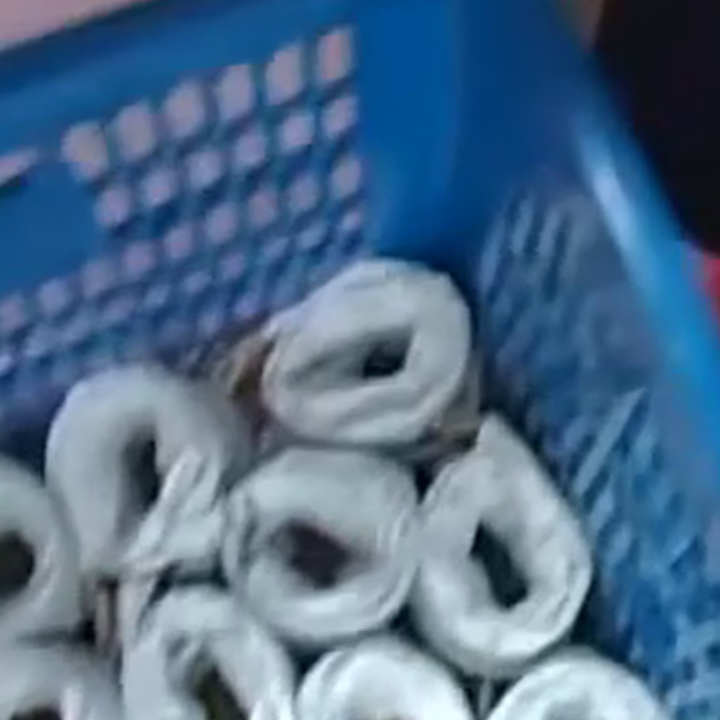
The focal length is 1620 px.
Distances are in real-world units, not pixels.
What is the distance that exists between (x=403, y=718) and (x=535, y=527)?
0.389ft

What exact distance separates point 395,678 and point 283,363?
7.20 inches

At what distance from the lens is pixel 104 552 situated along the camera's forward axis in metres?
0.826

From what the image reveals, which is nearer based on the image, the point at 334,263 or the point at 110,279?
the point at 110,279

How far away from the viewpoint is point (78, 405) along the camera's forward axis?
852 mm

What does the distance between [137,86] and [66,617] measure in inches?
13.40

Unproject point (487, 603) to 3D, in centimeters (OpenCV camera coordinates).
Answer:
(6.4, 12.3, 81.0)

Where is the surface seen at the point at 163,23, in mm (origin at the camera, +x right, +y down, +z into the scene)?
(-68, -116, 569)

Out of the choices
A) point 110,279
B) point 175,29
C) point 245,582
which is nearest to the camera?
point 175,29

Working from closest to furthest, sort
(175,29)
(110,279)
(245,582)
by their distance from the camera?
1. (175,29)
2. (110,279)
3. (245,582)

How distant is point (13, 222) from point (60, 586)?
23.3 cm

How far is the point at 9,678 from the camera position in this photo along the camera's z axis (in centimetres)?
81.2

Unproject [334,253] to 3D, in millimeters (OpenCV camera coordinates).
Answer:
(-13, -54, 835)

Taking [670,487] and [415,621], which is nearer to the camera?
[670,487]

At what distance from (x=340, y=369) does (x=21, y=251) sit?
240 mm

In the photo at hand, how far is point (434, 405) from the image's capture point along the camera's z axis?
0.837 meters

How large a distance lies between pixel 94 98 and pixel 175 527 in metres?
0.303

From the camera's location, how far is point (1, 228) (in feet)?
2.158

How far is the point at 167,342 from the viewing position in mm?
849

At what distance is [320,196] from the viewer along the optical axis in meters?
0.764

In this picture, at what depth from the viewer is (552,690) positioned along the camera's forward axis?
783 millimetres

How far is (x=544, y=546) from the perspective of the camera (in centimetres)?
80.4

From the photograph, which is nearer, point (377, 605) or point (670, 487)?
point (670, 487)
